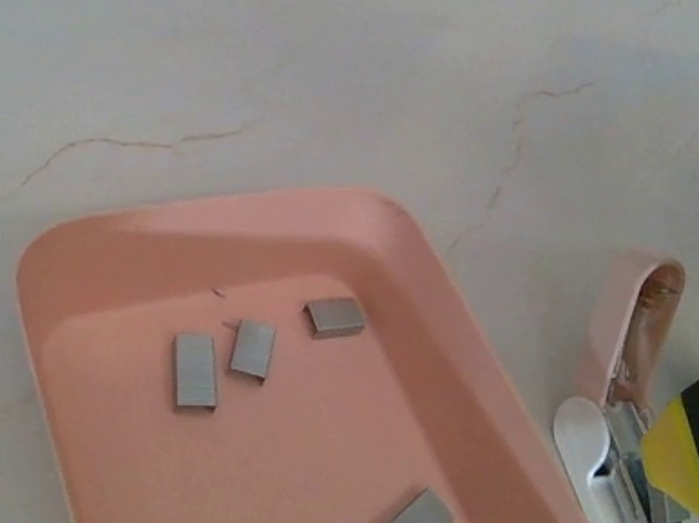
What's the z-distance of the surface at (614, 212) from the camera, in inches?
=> Looks like 14.3 in.
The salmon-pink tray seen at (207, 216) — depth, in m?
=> 0.220 m, roughly.
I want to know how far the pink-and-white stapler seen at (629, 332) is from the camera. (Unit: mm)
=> Approximately 245 mm.
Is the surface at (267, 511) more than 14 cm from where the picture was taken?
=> Yes
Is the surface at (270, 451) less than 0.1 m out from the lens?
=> No
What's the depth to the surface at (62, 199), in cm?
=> 24.8 cm from the camera.
